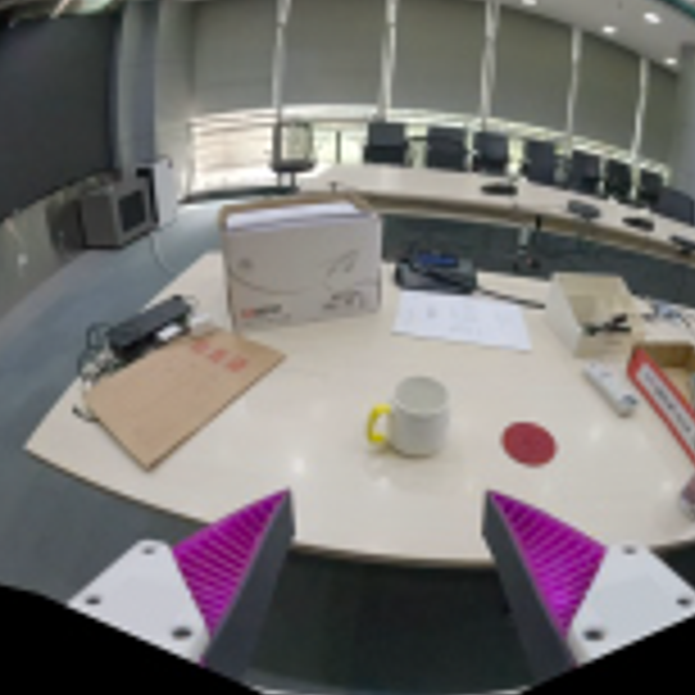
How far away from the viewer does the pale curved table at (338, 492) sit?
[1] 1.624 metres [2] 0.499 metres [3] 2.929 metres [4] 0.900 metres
2
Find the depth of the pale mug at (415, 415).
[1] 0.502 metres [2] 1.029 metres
1
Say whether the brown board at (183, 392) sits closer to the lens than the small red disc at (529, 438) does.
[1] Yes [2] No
2
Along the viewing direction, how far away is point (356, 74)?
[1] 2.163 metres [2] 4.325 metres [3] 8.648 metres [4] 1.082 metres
2
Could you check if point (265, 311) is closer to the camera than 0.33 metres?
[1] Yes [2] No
2
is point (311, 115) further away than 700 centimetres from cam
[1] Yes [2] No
2
